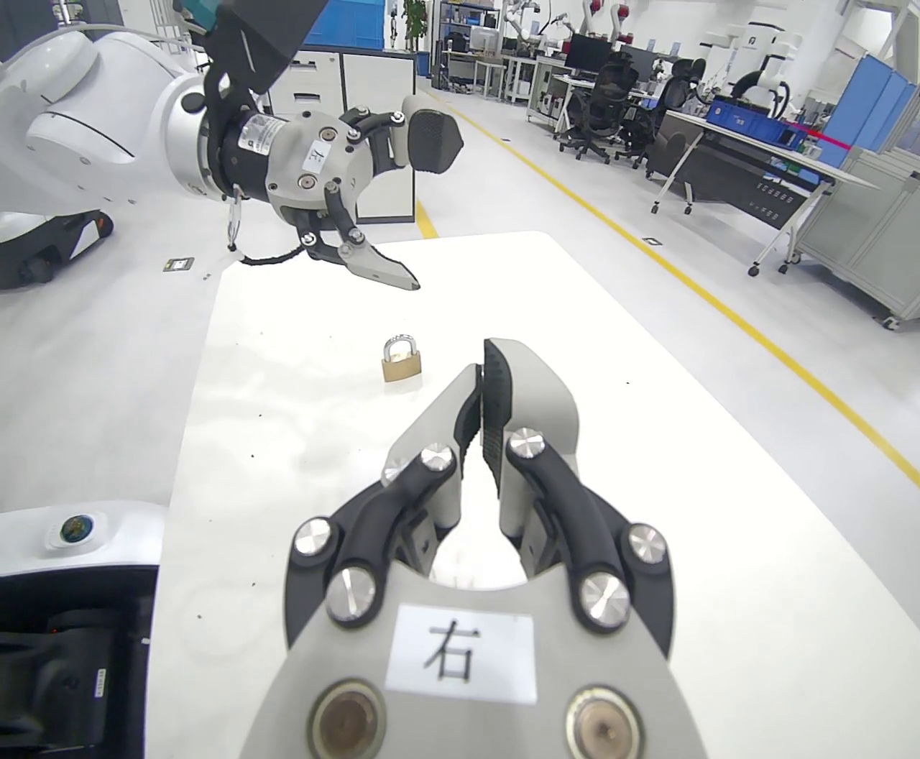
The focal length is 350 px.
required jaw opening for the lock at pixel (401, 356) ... 4.4cm
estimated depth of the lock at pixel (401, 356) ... 39.3cm
